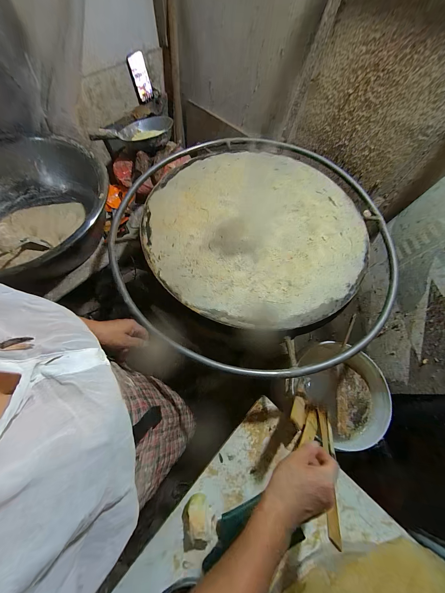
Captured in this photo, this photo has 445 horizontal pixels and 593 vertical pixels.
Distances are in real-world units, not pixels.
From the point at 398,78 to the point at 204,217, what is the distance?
0.681 meters

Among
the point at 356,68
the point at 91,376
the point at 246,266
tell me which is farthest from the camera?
the point at 356,68

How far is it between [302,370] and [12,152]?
3.990ft

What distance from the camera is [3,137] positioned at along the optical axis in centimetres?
75.7

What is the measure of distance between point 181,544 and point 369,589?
1.241 feet

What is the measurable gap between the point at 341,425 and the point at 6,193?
143.5cm

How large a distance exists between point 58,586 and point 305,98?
1139 mm

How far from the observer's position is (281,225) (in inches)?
23.74

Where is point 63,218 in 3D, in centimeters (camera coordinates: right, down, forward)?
(-61.3, -30.0, 82.2)

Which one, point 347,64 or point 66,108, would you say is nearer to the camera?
point 347,64

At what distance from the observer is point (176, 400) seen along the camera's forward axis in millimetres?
605

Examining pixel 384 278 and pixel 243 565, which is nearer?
pixel 243 565

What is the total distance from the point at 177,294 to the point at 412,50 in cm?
88.1

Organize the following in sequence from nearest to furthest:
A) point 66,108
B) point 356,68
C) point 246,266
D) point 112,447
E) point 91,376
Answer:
point 112,447
point 91,376
point 246,266
point 356,68
point 66,108

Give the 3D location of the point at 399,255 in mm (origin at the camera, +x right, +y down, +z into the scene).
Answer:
(630, -146, 761)

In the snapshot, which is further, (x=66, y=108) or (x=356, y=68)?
(x=66, y=108)

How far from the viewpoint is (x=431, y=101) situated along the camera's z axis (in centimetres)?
59.4

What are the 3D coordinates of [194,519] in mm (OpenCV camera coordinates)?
(-60, 476, 457)

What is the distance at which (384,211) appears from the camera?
0.842m

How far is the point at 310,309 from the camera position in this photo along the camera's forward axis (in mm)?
508

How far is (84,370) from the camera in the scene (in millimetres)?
217

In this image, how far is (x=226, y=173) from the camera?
685 mm

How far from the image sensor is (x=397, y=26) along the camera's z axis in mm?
552
